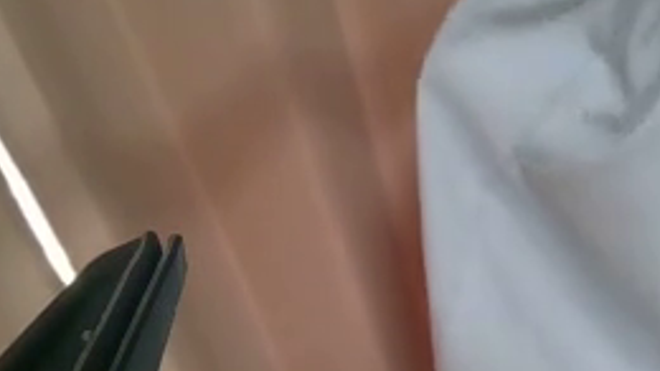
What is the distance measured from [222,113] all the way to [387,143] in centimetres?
12.0

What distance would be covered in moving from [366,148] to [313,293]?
0.113 m

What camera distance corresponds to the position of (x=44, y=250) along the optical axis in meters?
0.509

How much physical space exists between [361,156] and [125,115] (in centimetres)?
16.0

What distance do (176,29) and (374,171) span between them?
168 mm

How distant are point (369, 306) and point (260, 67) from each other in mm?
204

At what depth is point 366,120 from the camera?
22.38 inches

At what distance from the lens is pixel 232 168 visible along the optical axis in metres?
0.540

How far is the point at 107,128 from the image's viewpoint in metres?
0.501

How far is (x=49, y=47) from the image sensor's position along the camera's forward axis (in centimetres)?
47.3

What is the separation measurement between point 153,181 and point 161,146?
2.3cm

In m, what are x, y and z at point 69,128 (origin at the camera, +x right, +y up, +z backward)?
(-0.144, 0.031, -0.491)

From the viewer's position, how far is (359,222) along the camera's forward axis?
1.958ft

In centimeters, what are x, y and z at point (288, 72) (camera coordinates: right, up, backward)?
(-2.3, 6.9, -53.2)

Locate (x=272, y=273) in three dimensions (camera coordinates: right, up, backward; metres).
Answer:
(-0.038, -0.061, -0.580)

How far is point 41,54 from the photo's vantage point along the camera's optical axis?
473 millimetres

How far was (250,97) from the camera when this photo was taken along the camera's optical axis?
0.528m

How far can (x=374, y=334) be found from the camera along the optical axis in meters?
0.638
